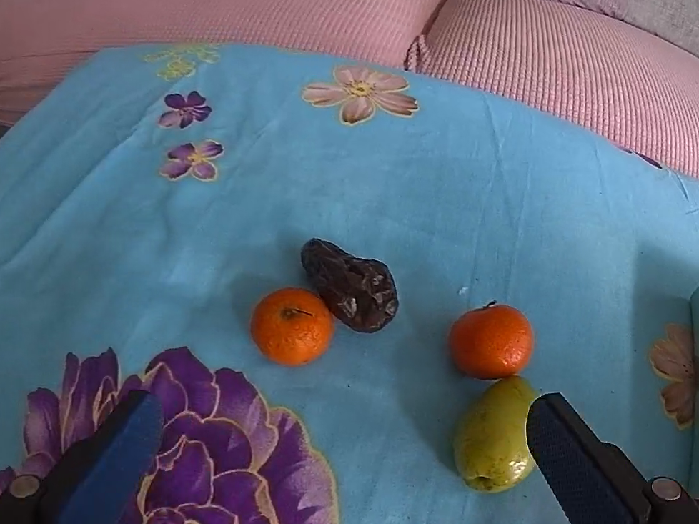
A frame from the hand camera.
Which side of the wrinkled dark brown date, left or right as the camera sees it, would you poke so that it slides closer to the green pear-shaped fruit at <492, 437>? left
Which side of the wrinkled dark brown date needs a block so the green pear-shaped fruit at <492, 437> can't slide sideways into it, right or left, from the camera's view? right
